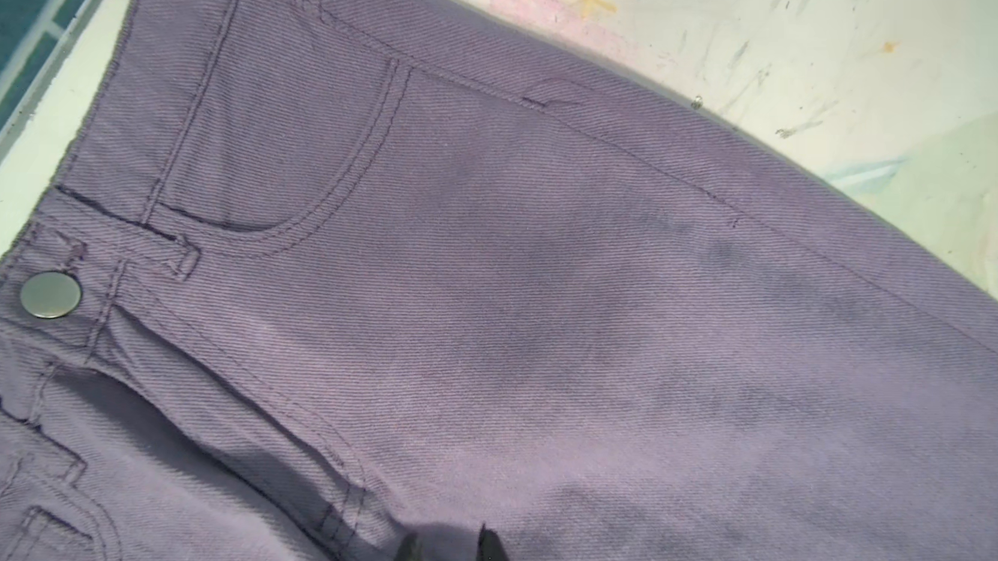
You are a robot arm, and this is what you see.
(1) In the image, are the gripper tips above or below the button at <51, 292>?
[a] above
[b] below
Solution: b
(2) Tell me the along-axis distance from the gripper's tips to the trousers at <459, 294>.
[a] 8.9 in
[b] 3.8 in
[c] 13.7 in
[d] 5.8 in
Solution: b
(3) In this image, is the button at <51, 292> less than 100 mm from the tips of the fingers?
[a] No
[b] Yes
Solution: a
